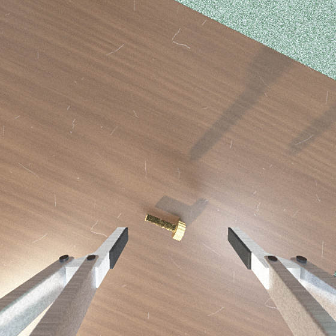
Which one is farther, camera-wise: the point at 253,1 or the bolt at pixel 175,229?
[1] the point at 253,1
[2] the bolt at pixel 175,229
1
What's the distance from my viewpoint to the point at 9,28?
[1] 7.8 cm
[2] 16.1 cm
2
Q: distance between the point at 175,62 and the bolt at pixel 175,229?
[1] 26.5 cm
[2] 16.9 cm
2
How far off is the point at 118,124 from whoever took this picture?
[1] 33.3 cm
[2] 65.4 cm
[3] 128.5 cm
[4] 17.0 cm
4
